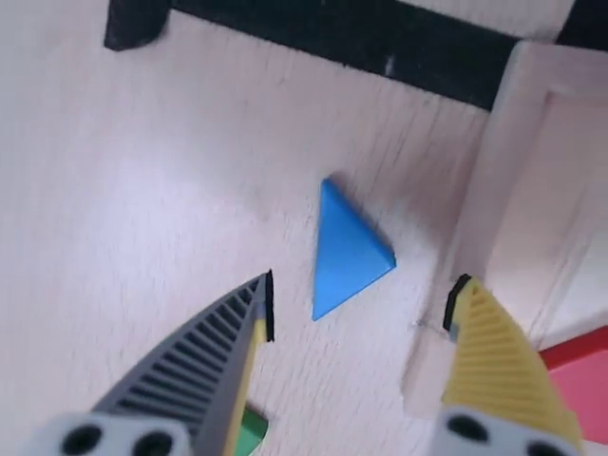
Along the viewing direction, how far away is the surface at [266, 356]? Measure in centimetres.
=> It's roughly 15.9 centimetres from the lens.
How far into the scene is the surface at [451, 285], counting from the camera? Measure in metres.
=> 0.135 metres from the camera.
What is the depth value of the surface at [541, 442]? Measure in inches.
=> Around 2.8 inches.
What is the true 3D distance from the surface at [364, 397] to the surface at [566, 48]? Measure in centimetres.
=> I get 12.5 centimetres.
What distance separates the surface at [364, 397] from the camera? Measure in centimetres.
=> About 15.7 centimetres from the camera.
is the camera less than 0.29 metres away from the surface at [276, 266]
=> yes
